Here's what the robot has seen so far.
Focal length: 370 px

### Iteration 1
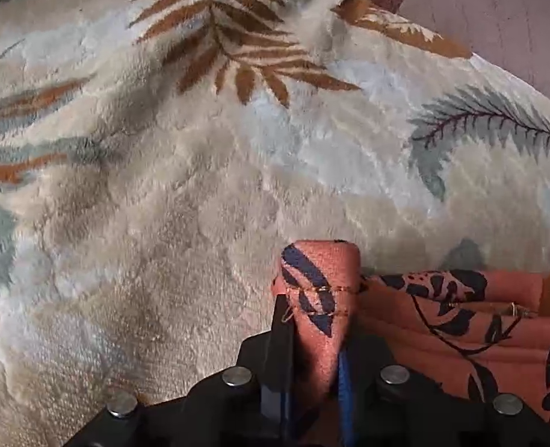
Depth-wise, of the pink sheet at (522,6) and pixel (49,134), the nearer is pixel (49,134).

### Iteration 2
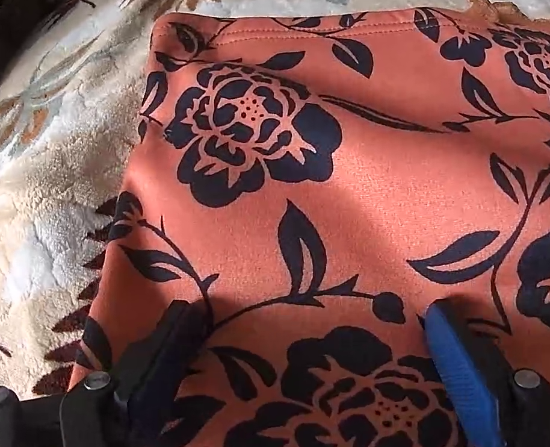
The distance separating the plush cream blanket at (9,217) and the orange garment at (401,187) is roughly 18 cm.
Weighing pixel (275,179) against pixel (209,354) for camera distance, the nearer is pixel (209,354).
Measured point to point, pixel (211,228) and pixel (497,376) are 10 cm apart.
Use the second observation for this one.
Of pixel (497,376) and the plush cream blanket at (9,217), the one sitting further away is the plush cream blanket at (9,217).
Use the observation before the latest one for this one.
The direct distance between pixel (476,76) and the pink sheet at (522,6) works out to 11 cm.
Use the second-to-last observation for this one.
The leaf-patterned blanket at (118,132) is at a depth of 15 cm.
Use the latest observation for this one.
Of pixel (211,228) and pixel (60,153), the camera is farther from pixel (60,153).
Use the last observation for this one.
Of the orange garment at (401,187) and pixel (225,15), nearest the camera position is the orange garment at (401,187).
